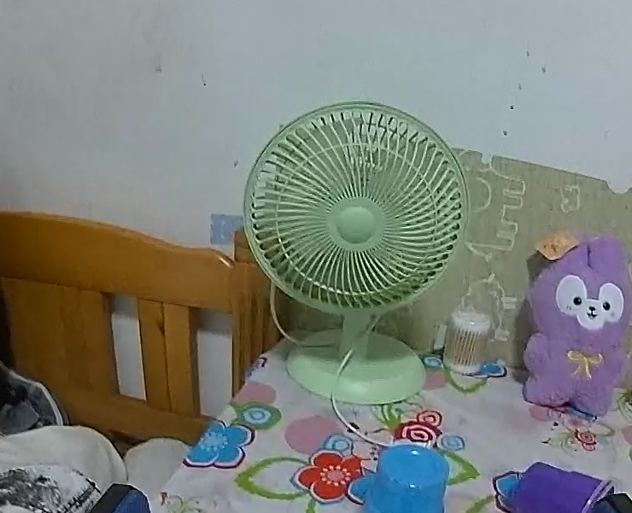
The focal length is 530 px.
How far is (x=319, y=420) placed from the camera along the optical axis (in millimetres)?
543

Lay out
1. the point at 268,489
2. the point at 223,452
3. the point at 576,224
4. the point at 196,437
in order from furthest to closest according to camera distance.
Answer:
the point at 196,437 → the point at 576,224 → the point at 223,452 → the point at 268,489

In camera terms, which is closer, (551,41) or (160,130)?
(551,41)

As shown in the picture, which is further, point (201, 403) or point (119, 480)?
point (201, 403)

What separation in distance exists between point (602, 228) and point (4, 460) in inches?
32.96

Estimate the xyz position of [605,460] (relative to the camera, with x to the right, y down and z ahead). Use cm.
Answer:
(31.8, 21.7, 48.3)

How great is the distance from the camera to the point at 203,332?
0.800 meters

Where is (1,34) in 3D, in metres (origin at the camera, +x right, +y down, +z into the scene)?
(-0.577, -0.427, 0.777)

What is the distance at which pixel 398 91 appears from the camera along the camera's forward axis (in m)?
0.659

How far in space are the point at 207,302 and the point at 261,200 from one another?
28.4 cm

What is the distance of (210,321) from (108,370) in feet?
0.750

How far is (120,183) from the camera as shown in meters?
0.782

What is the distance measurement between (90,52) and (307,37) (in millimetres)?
356

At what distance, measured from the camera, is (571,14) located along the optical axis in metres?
0.577

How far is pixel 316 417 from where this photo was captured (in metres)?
0.546

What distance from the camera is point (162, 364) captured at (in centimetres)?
80.7

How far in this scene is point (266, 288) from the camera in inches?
28.34

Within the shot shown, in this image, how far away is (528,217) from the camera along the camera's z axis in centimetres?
65.4

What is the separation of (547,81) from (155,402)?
0.770 metres

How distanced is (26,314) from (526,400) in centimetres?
84.2

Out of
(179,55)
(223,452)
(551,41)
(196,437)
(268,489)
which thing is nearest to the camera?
(268,489)

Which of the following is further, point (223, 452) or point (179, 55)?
point (179, 55)

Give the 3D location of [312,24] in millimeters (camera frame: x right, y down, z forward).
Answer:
(-11, -315, 662)
